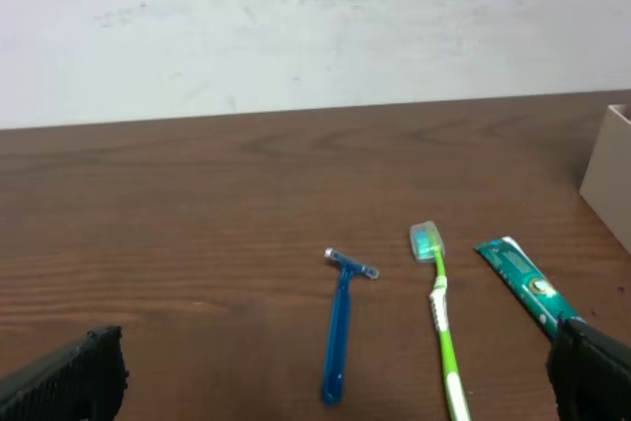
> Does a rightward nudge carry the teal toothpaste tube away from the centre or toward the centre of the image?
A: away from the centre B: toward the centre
A
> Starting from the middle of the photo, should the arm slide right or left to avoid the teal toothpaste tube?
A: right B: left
B
